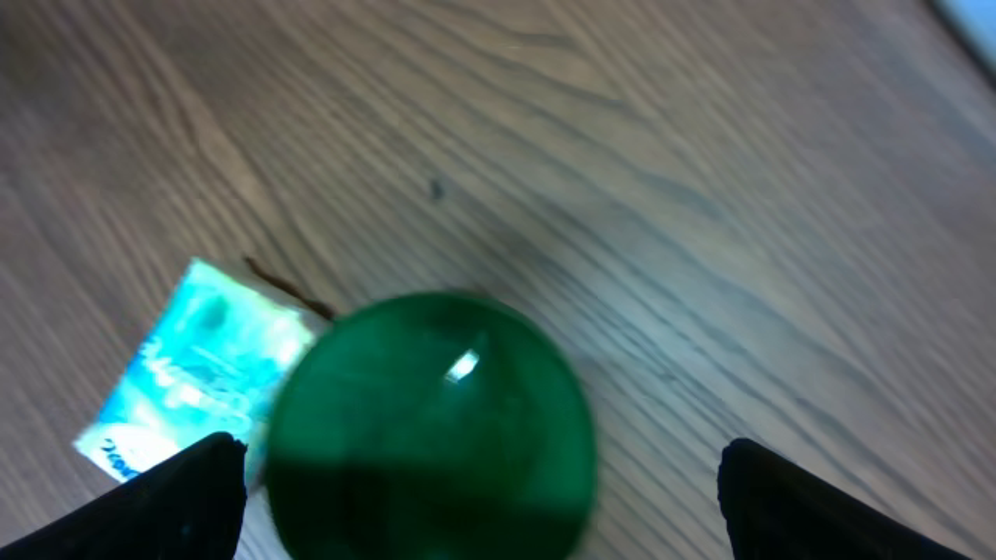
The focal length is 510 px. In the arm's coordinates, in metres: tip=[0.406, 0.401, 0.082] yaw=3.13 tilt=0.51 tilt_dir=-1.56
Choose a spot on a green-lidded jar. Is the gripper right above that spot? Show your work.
Green-lidded jar: at (430, 461)
Spot straight below the gripper: (492, 460)
Error right in the picture ≈ -0.012 m
Error up in the picture ≈ 0.000 m
Picture right, in the arm's axes = (cos(yaw), sin(yaw)) = (cos(3.13), sin(3.13)) = (-1.000, 0.012)
Picture up, in the arm's axes = (-sin(yaw), cos(yaw)) = (-0.012, -1.000)
Move = error right × picture right + error up × picture up = -0.012 × (-1.000, 0.012) + 0.000 × (-0.012, -1.000) = (0.012, 0.000) m
Goal = tip + move = (0.406, 0.401) + (0.012, 0.000) = (0.418, 0.401) m
Distance to move = √(0.012² + 0.000²) = 0.012 m
Lined up (within 0.02 m)? 0.012 < 0.02, so yes
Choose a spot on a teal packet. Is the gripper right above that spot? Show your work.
Teal packet: at (229, 339)
Spot straight below the gripper: (492, 460)
Error right in the picture ≈ -0.083 m
Error up in the picture ≈ 0.020 m
Picture right, in the arm's axes = (cos(yaw), sin(yaw)) = (cos(3.13), sin(3.13)) = (-1.000, 0.012)
Picture up, in the arm's axes = (-sin(yaw), cos(yaw)) = (-0.012, -1.000)
Move = error right × picture right + error up × picture up = -0.083 × (-1.000, 0.012) + 0.020 × (-0.012, -1.000) = (0.083, -0.021) m
Goal = tip + move = (0.406, 0.401) + (0.083, -0.021) = (0.489, 0.380) m
Distance to move = √(0.083² + (-0.021)²) = 0.086 m
Lined up (within 0.02 m)? 0.086 ≥ 0.02, so no
